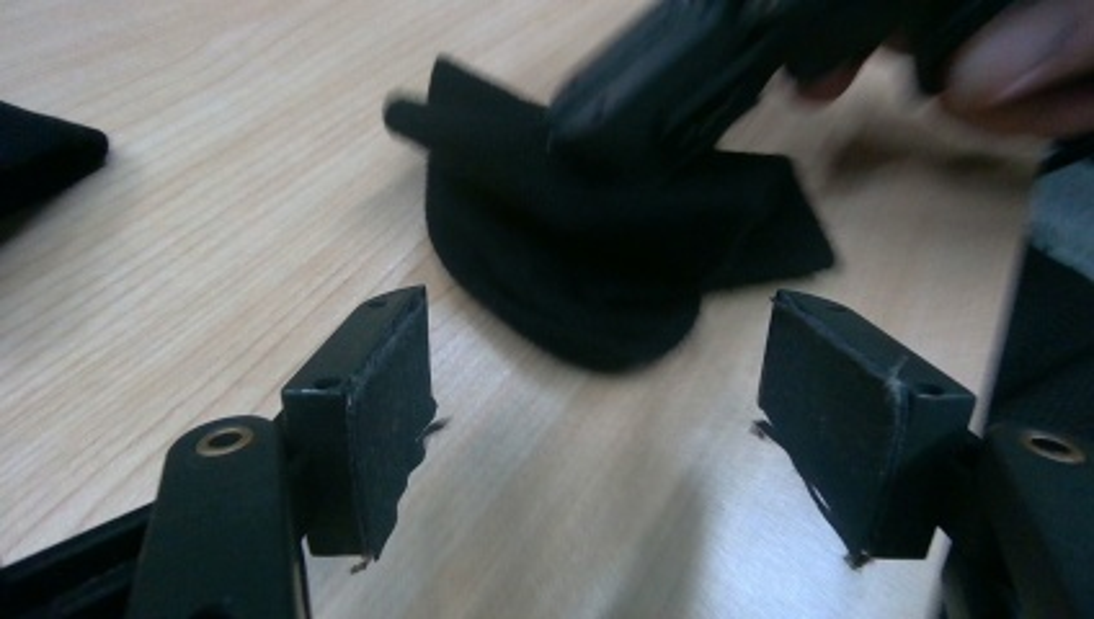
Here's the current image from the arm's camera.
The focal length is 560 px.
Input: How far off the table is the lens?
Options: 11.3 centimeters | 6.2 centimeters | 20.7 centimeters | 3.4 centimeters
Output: 11.3 centimeters
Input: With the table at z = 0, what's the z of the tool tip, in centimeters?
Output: 1.7 centimeters.
